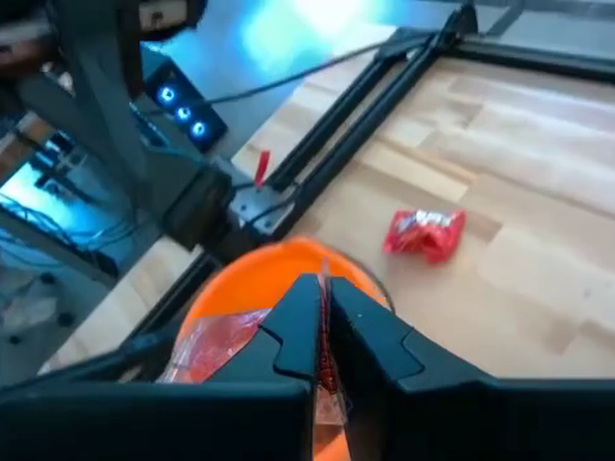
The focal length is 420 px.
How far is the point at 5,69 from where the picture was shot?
14.8 centimetres

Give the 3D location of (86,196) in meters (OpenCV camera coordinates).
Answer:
(-1.319, -0.203, 2.416)

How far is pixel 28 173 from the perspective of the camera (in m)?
2.404

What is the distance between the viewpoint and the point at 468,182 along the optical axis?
440 mm

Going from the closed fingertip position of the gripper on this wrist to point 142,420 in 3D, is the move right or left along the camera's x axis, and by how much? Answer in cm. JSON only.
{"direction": "left", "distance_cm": 1.9}

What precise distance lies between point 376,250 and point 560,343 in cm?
18.3

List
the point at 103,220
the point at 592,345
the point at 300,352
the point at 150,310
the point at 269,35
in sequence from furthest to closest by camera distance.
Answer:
the point at 269,35 → the point at 103,220 → the point at 150,310 → the point at 592,345 → the point at 300,352

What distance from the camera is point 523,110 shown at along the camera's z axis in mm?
456

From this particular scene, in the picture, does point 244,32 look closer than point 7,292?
No

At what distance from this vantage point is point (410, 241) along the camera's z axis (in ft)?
1.330

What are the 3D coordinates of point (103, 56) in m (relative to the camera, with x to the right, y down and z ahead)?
(-0.069, -0.058, 0.136)

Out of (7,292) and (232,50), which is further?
(232,50)

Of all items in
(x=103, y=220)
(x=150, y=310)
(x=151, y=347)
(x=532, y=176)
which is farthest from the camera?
(x=103, y=220)

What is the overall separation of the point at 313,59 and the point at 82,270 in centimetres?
154.5

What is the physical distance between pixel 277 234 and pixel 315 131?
15.9 centimetres

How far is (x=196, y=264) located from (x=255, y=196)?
114 mm

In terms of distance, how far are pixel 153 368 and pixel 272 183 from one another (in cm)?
26.4

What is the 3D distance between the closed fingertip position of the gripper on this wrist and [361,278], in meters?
0.176

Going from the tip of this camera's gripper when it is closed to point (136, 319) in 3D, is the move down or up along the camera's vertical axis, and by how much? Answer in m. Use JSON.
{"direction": "down", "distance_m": 0.102}

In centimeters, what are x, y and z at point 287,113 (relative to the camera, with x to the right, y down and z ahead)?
(-3.1, -18.0, 63.8)

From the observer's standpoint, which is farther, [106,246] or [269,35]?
[269,35]

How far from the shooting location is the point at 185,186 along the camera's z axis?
39.9 cm

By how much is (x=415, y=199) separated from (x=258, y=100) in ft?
6.437

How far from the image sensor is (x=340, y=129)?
563 millimetres

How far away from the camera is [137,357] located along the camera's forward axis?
1.456 feet

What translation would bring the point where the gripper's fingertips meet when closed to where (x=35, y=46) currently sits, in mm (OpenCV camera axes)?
(-105, -85, 37)

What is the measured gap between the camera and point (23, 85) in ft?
0.518
